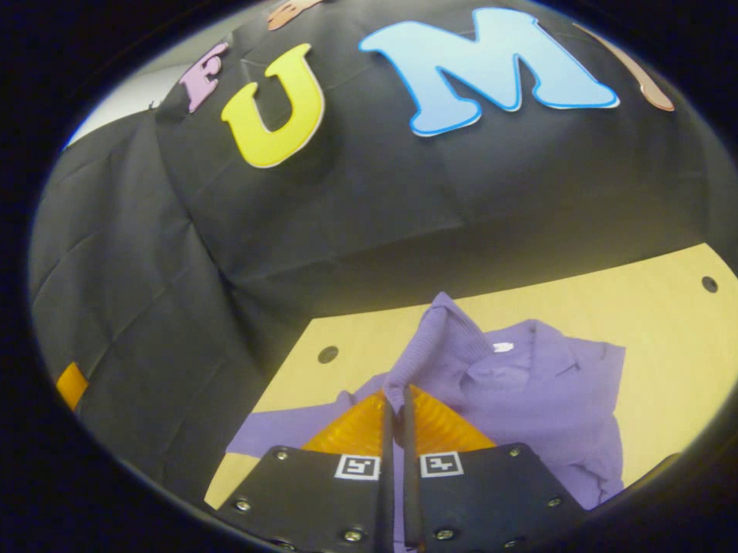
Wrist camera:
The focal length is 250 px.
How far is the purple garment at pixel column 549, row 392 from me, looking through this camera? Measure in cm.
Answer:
~22 centimetres
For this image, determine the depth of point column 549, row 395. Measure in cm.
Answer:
~21 centimetres
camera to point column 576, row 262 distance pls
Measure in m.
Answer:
~0.36 metres
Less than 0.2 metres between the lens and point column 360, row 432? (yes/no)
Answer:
Yes
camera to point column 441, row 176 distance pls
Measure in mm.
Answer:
~368 millimetres
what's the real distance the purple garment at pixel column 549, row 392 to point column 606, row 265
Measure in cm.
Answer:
~34 centimetres
